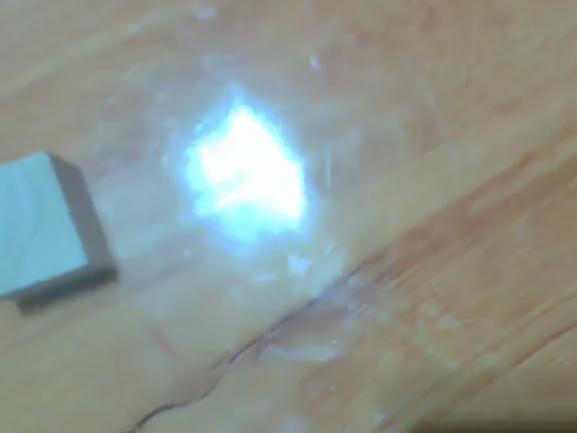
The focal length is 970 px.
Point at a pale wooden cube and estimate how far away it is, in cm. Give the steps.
Position in the image: (20, 217)
Edge pixels: (2, 165), (46, 293)
Size in pixels = √((46 - 2)² + (293 - 165)²) = 135 px
Real size ≈ 5.4 cm
Distance = focal length × real size / size in pixels = 970 × 5.4 / 135 = 38.8 cm
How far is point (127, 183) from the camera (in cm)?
43.8
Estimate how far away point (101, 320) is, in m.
0.44
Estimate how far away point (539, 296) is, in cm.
44.0
